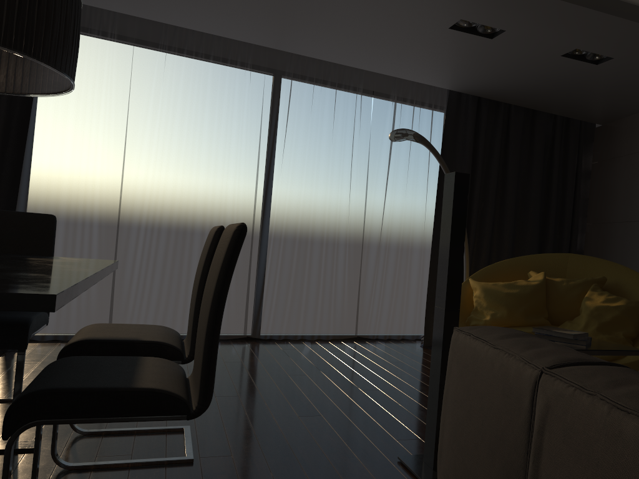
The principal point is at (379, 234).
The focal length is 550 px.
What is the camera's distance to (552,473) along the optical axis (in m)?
1.20

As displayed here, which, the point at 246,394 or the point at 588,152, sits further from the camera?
the point at 588,152

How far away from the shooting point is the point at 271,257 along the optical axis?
505cm

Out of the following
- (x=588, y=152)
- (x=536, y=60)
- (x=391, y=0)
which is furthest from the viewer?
(x=588, y=152)

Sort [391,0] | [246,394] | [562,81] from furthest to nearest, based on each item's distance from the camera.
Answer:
[562,81]
[391,0]
[246,394]

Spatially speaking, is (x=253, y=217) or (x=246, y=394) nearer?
(x=246, y=394)

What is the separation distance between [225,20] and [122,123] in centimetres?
125

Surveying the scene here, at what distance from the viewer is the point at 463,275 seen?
5.60 metres

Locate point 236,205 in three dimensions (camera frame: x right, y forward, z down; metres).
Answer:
(-1.28, 4.89, -0.25)

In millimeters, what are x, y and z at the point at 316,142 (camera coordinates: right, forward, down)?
(-603, 5195, -867)

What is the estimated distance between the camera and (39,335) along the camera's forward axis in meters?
4.21

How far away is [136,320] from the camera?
4515 millimetres

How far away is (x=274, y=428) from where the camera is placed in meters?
2.69

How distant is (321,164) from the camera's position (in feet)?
17.3

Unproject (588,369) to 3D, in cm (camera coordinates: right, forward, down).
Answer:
(49, 129, 32)

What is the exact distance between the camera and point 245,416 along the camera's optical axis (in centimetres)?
284

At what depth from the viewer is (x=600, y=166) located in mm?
6114

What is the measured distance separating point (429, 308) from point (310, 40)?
8.79 ft

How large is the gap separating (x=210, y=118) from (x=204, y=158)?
35 cm

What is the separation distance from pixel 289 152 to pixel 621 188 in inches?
135

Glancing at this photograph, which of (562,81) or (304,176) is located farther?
(304,176)

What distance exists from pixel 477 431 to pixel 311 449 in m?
1.11

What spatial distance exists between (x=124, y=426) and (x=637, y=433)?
7.67ft
